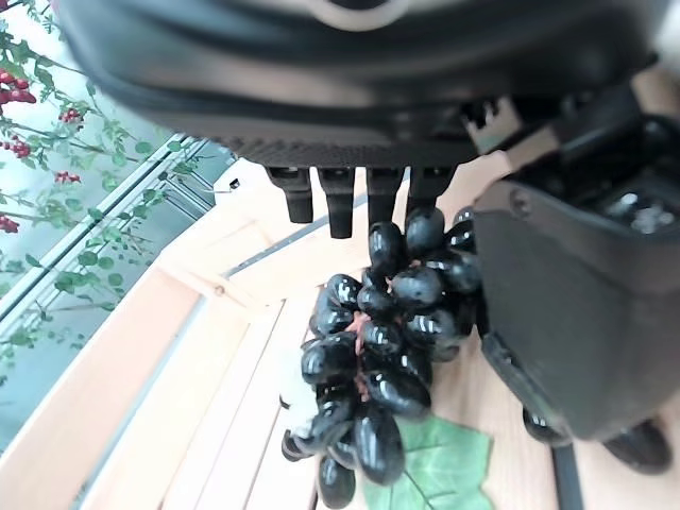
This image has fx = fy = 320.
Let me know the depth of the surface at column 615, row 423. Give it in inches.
2.8 inches, roughly.
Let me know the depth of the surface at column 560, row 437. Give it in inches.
5.0 inches, roughly.
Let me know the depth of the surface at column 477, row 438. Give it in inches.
6.5 inches, roughly.
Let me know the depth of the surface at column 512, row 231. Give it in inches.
2.6 inches, roughly.
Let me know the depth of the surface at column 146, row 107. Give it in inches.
2.3 inches, roughly.
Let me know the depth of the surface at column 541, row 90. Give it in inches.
2.2 inches, roughly.
